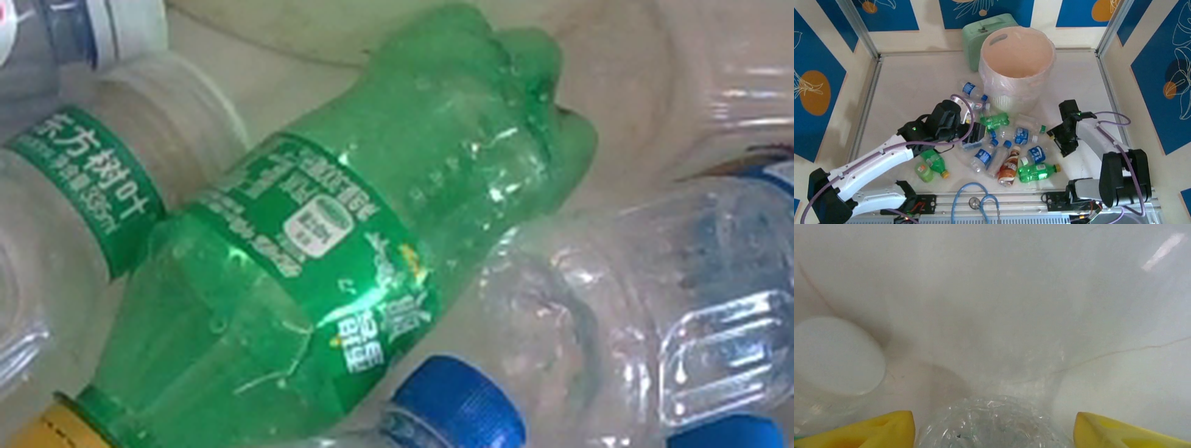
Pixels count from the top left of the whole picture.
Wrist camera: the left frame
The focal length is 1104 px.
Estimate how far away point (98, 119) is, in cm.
24.8
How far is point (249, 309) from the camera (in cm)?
22.8
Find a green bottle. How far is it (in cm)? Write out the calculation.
Pixel: (325, 267)
Opposite edges: (213, 192), (388, 365)
Apparent size = sqrt((388 - 213)^2 + (365 - 192)^2) = 246 px
Actual size: about 5.4 cm
Depth = focal length * actual size / apparent size = 1104 * 5.4 / 246 = 24.2 cm
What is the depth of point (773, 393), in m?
0.275
